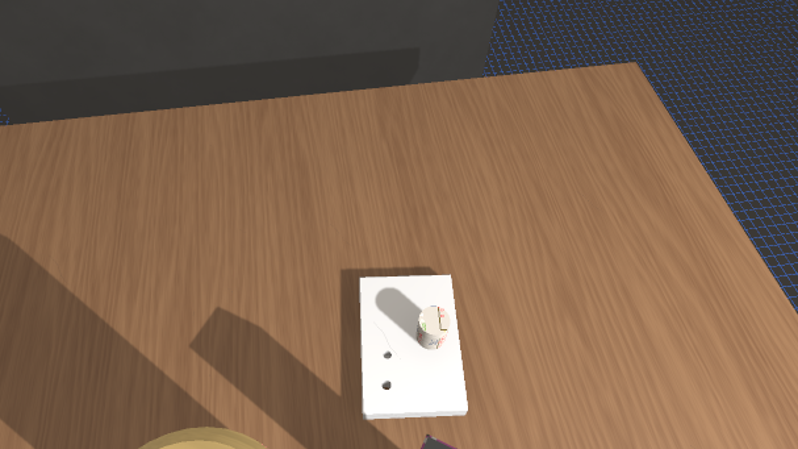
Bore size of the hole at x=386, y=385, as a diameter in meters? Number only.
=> 0.005
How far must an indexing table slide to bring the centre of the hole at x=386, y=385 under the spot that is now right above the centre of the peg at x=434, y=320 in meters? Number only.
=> 0.035
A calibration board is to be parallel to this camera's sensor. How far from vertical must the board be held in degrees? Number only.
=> 55
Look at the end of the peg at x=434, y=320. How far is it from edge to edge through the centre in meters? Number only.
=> 0.015
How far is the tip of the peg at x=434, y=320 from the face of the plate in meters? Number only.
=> 0.020
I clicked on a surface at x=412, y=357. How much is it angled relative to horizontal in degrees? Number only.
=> 0
